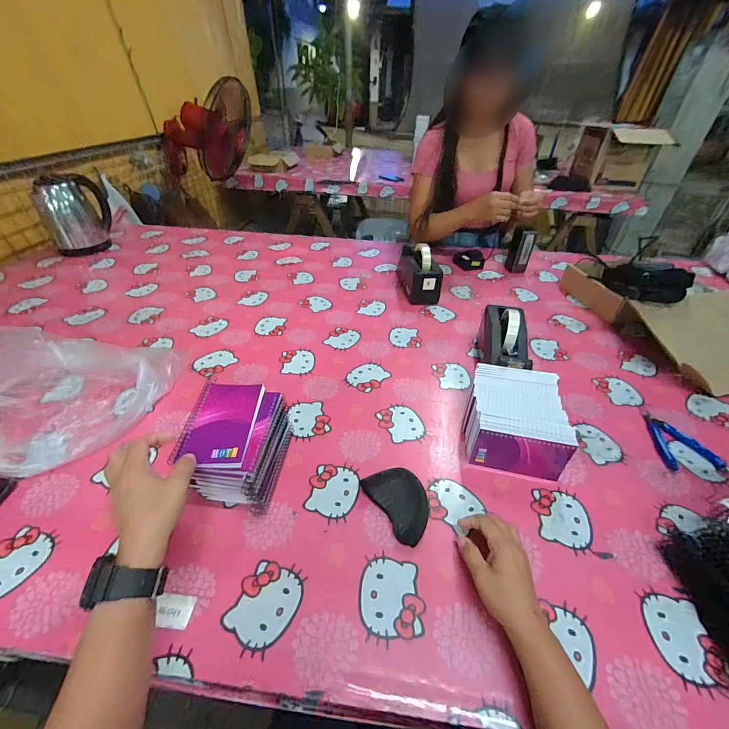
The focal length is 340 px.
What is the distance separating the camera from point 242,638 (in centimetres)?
36.2

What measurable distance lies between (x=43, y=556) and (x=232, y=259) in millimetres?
884

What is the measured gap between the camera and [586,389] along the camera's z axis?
65.7 centimetres

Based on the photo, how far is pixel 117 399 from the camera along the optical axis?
0.61 metres

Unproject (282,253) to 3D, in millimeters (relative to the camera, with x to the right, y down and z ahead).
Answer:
(-280, -379, 1150)

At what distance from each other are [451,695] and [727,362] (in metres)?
0.85

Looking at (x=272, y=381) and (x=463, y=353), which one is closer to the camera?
(x=272, y=381)

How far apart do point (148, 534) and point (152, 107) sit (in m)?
2.02

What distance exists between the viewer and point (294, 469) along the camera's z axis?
516 millimetres

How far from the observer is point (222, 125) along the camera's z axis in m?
1.56

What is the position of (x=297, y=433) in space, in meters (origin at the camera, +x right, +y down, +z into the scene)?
(-0.112, 0.115, 0.565)

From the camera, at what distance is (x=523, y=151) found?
107.9 cm

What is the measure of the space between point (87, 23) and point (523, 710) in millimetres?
2252

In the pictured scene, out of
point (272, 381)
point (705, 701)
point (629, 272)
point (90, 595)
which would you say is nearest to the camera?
point (90, 595)

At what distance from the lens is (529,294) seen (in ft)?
3.08

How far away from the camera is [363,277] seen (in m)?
1.01

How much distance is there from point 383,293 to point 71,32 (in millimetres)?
1551

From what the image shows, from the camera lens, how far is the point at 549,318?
860 mm

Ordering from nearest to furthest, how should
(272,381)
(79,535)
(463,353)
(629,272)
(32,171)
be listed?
(79,535), (272,381), (463,353), (629,272), (32,171)

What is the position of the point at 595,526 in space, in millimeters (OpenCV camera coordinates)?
(313, 220, 459)

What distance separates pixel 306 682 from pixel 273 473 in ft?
0.80

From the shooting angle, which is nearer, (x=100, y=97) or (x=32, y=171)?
(x=32, y=171)

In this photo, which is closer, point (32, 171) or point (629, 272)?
point (629, 272)
